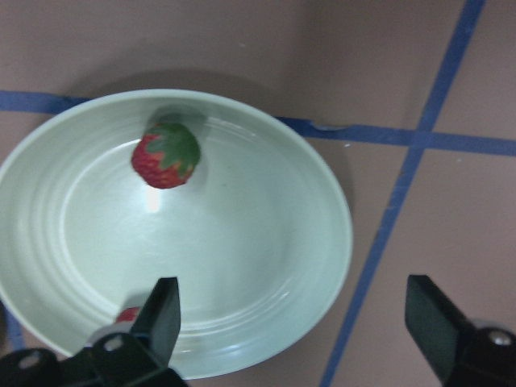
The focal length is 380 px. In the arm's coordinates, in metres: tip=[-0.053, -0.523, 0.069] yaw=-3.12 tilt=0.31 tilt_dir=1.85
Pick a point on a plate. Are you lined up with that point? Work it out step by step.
Plate: pixel (253, 235)
Going straight down, the gripper lands at: (276, 201)
Gap right in the picture ≈ -0.015 m
Gap up in the picture ≈ -0.024 m
Picture right, in the arm's axes = (cos(yaw), sin(yaw)) = (cos(-3.12), sin(-3.12)) = (-1.000, -0.022)
Picture up, in the arm's axes = (-sin(yaw), cos(yaw)) = (0.022, -1.000)
Move = gap right × picture right + gap up × picture up = -0.015 × (-1.000, -0.022) + (-0.024) × (0.022, -1.000) = (0.014, 0.024) m
Target = tip + move = (-0.053, -0.523) + (0.014, 0.024) = (-0.039, -0.499) m
Distance to move = √(0.014² + 0.024²) = 0.028 m
Lined up (within 0.02 m)? 0.028 ≥ 0.02, so no
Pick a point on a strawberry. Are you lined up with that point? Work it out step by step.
Strawberry: pixel (165, 157)
Going straight down, the gripper lands at: (276, 201)
Gap right in the picture ≈ -0.054 m
Gap up in the picture ≈ 0.040 m
Picture right, in the arm's axes = (cos(yaw), sin(yaw)) = (cos(-3.12), sin(-3.12)) = (-1.000, -0.022)
Picture up, in the arm's axes = (-sin(yaw), cos(yaw)) = (0.022, -1.000)
Move = gap right × picture right + gap up × picture up = -0.054 × (-1.000, -0.022) + 0.040 × (0.022, -1.000) = (0.055, -0.039) m
Target = tip + move = (-0.053, -0.523) + (0.055, -0.039) = (0.002, -0.562) m
Distance to move = √(0.055² + (-0.039)²) = 0.067 m
Lined up (within 0.02 m)? 0.067 ≥ 0.02, so no
